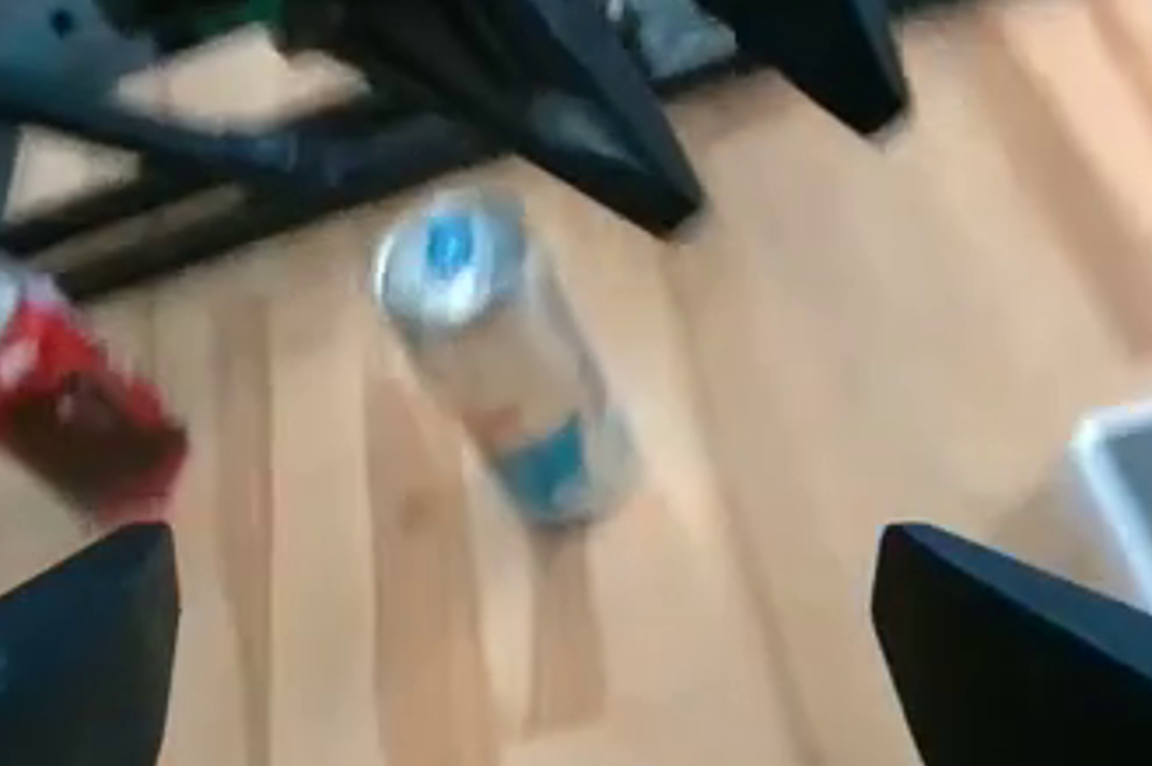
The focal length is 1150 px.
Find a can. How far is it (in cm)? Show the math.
Position in the image: (467, 288)
Endpoints: (441, 399), (575, 323)
Span in the image = sqrt((575 - 441)**2 + (399 - 323)**2) = 154 px
Real span ~ 4.8 cm
Depth = focal length * real span / span in the image = 1150 * 4.8 / 154 = 35.8 cm
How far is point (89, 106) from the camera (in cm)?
51.8
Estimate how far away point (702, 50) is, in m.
0.52
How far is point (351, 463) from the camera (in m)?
0.49
